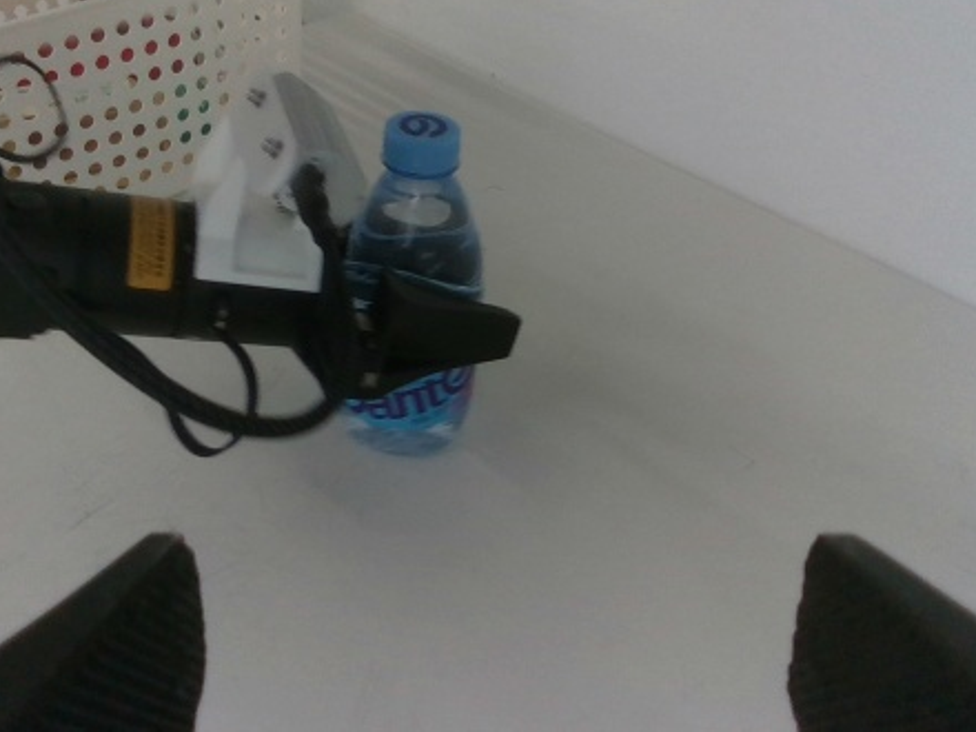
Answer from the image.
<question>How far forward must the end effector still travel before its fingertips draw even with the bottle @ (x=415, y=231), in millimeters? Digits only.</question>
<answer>286</answer>
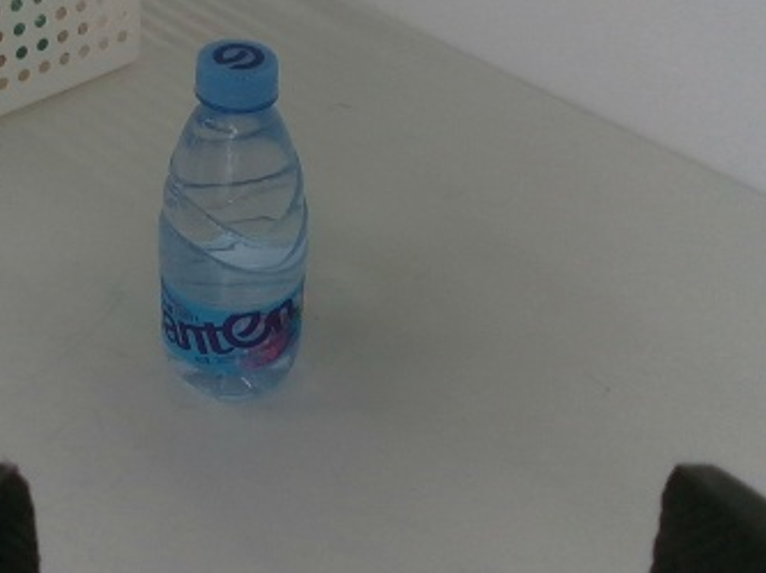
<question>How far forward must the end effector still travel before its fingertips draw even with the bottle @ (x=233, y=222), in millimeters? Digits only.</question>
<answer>291</answer>
